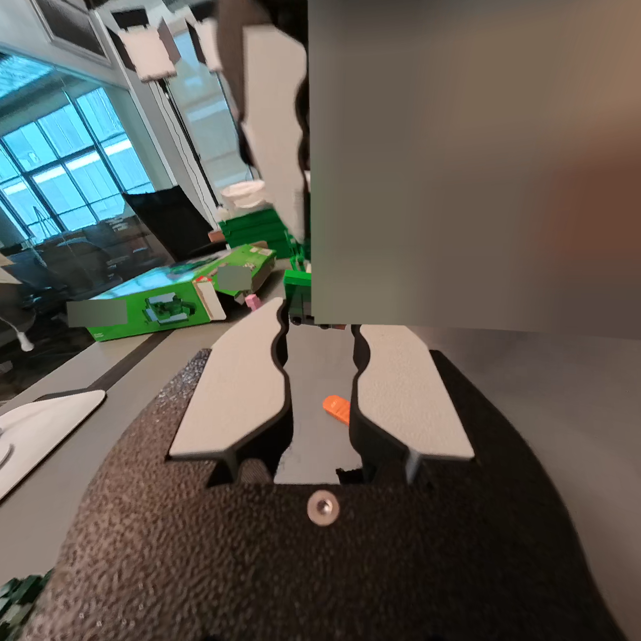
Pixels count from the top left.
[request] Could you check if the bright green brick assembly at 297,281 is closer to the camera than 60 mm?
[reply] No.
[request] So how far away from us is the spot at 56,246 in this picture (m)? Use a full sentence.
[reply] Relative to the camera, the spot at 56,246 sits at a depth of 3.027 m.
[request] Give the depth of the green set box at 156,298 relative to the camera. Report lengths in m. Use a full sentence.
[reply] Along the camera's viewing axis, the green set box at 156,298 is 0.441 m out.
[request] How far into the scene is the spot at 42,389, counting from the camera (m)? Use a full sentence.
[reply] The camera sees the spot at 42,389 at a depth of 0.400 m.
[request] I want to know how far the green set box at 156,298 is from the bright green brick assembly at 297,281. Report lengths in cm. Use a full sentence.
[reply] The real-world distance between the green set box at 156,298 and the bright green brick assembly at 297,281 is approximately 41.9 cm.
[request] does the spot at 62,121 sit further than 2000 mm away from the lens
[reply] Yes.
